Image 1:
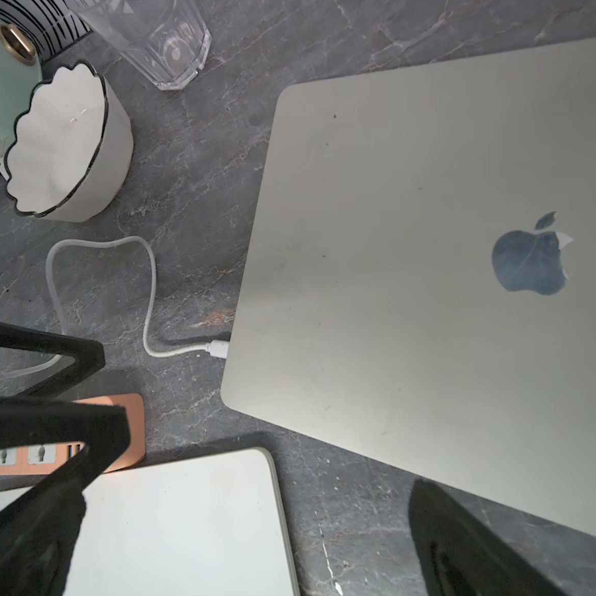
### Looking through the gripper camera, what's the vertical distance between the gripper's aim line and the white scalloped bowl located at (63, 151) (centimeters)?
Up: 6.0 centimeters

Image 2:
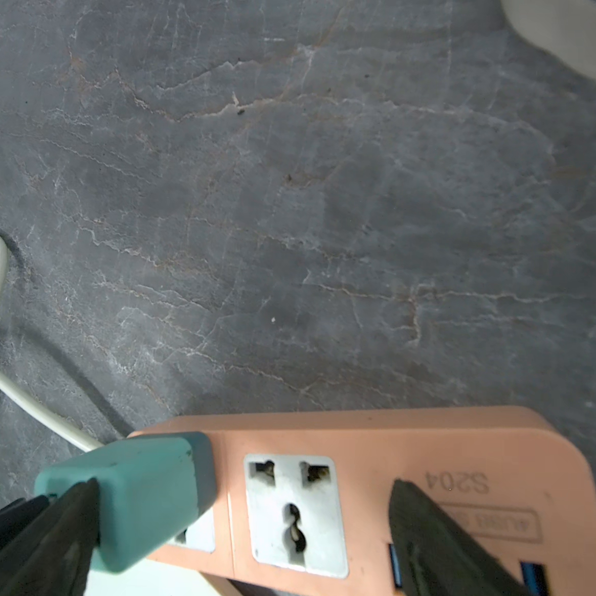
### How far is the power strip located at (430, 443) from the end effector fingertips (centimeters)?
5.3 centimeters

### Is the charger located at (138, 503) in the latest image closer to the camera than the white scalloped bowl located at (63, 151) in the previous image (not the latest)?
Yes

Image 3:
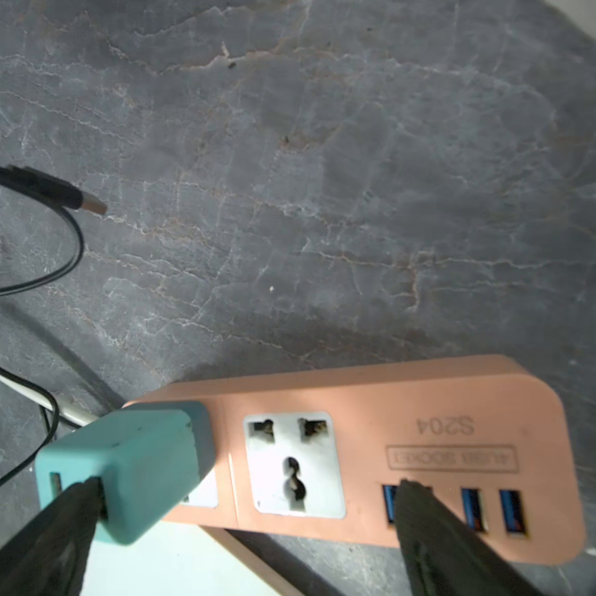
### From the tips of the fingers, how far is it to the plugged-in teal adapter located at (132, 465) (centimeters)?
3.4 centimeters

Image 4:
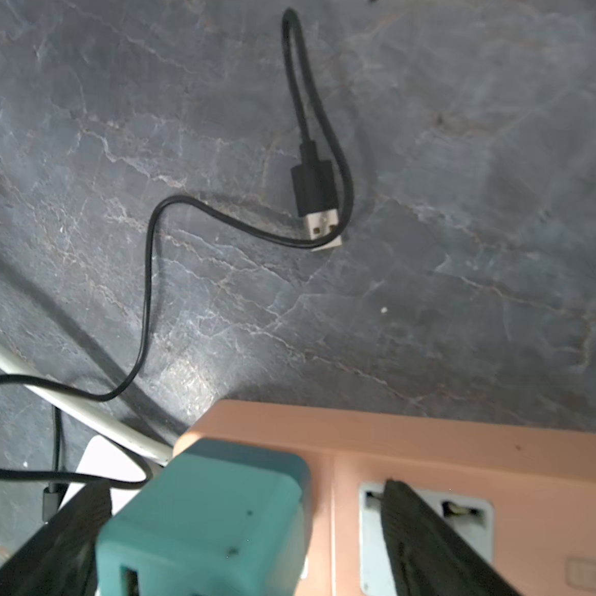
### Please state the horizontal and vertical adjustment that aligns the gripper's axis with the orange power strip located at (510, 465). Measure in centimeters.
Right: 7.0 centimeters, then up: 1.1 centimeters

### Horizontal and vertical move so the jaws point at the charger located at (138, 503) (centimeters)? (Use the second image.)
Left: 3.2 centimeters, then down: 0.5 centimeters

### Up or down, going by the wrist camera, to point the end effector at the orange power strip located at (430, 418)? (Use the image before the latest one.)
Up

